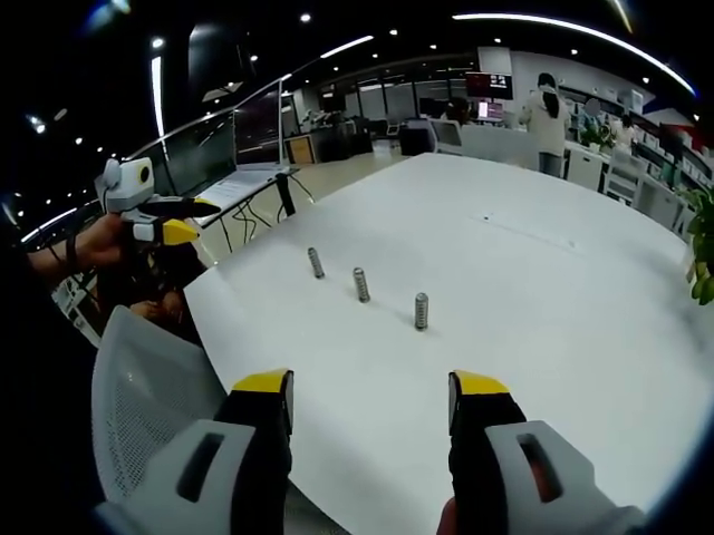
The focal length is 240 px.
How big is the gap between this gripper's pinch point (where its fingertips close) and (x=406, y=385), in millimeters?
137

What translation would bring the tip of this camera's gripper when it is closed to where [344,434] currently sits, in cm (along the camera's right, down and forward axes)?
(-2.7, 10.6, 7.8)

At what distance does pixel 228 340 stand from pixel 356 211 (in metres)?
0.44

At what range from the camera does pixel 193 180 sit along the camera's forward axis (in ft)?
13.71

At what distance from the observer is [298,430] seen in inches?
8.26

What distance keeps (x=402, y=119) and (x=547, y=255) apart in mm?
5660

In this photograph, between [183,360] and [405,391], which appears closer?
[405,391]

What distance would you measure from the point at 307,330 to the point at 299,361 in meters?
0.05

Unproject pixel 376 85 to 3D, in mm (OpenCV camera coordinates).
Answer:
(246, -4544, 4370)

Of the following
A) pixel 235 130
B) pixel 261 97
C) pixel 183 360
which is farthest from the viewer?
pixel 235 130

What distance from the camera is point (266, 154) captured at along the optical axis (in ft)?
1.74

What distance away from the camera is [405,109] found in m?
4.58

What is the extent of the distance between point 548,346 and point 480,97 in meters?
3.46

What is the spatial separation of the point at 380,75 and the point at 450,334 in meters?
6.22

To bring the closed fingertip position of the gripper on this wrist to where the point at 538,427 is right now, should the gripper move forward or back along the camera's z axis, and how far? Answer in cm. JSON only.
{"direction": "back", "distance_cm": 8.0}

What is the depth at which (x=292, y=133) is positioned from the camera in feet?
15.93

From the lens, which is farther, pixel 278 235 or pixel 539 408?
pixel 278 235

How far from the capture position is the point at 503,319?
280 mm

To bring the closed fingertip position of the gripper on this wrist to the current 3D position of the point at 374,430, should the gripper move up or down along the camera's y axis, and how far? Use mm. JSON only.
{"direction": "down", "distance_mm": 100}

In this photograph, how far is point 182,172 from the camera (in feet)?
12.88

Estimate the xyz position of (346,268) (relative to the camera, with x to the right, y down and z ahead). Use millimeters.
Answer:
(-36, -10, 422)

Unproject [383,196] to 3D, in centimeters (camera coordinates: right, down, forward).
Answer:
(4.9, -22.3, 66.2)

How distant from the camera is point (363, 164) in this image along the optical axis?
415.4 cm

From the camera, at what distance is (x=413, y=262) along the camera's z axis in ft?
1.32

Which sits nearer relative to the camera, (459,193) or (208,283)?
(208,283)

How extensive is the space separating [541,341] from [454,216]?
0.35 metres

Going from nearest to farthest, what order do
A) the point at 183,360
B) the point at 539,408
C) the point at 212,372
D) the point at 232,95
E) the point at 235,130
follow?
the point at 539,408, the point at 183,360, the point at 212,372, the point at 235,130, the point at 232,95
